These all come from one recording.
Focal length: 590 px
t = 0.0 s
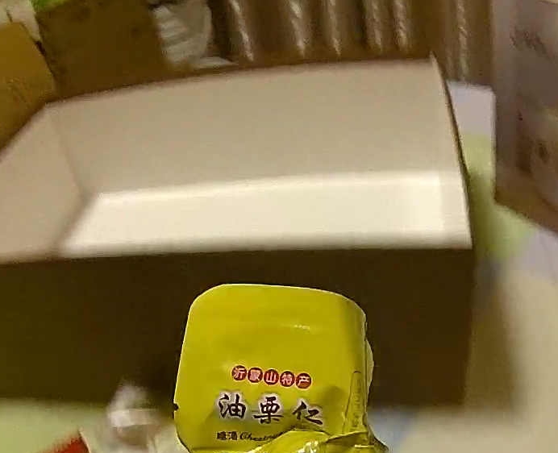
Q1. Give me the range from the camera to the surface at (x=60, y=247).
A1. 519 mm

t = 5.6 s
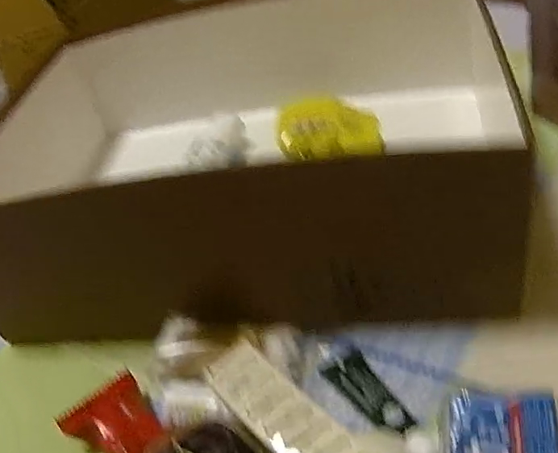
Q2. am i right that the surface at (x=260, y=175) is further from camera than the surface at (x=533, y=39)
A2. no

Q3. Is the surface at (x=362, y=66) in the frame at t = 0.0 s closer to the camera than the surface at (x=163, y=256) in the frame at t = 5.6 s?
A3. no

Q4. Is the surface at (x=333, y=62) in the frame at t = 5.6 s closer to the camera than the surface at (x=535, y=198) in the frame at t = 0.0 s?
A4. no

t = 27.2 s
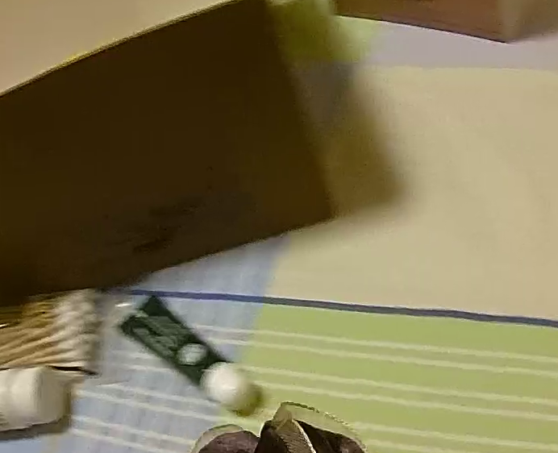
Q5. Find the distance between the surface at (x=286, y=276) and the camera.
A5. 268 mm

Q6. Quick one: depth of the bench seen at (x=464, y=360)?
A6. 214 mm

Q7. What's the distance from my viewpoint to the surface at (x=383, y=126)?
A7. 319 mm

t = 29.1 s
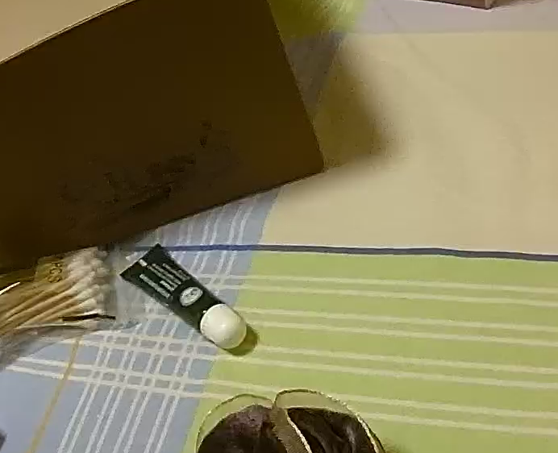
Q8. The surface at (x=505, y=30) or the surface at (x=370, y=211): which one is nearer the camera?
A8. the surface at (x=370, y=211)

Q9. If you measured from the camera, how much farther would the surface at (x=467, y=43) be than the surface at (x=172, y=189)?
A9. 46 mm

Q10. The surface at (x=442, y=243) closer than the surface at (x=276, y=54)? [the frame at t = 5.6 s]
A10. yes

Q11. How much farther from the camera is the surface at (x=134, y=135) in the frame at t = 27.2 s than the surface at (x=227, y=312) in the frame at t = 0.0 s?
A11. 94 mm

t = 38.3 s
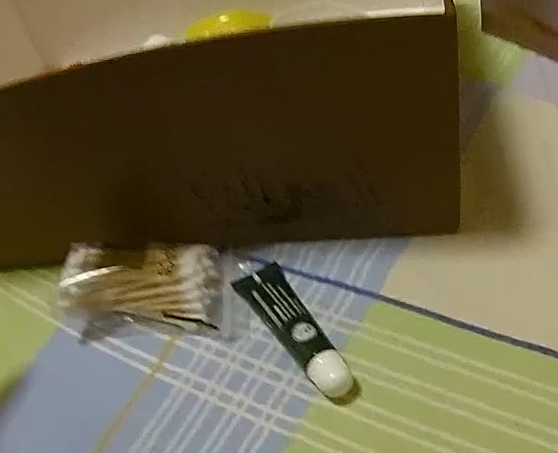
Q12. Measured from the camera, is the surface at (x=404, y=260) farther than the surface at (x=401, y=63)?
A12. yes

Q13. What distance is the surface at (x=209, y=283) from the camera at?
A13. 292 mm

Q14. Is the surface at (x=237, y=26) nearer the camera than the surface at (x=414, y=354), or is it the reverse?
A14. the surface at (x=414, y=354)

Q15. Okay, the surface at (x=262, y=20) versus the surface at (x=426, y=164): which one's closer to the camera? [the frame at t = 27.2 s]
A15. the surface at (x=262, y=20)

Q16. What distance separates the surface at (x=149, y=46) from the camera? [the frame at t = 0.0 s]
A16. 1516 mm

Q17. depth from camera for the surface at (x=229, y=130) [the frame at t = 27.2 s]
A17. 240 mm

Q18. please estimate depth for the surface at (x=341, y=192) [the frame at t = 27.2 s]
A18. 293 mm

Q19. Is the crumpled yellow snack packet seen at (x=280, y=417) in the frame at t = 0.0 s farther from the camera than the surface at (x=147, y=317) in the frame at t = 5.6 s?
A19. no

